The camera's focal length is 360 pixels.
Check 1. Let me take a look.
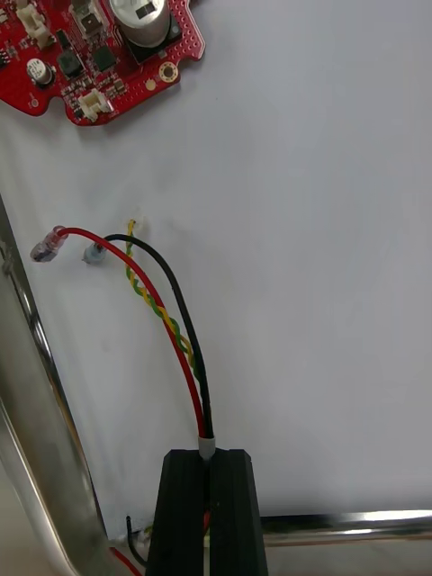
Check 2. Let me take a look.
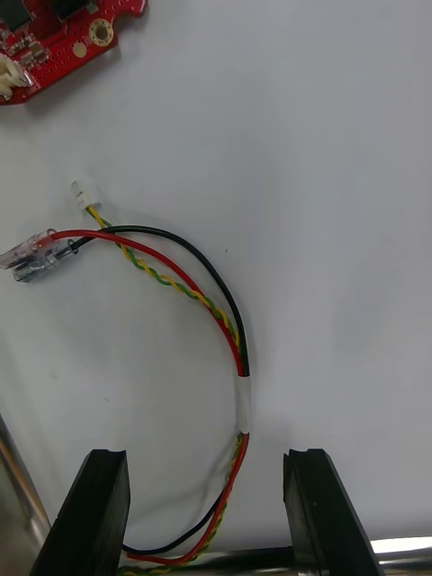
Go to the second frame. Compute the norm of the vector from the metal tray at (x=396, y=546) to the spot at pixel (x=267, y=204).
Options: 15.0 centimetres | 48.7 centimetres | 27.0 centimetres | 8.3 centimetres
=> 15.0 centimetres
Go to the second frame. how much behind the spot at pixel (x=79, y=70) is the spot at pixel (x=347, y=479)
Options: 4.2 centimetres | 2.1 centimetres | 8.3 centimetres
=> 4.2 centimetres
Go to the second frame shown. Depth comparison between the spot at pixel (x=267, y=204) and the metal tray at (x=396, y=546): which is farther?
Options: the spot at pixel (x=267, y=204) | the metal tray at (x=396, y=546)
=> the metal tray at (x=396, y=546)
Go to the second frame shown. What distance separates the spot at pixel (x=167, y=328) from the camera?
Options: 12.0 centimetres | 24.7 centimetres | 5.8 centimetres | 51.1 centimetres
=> 12.0 centimetres
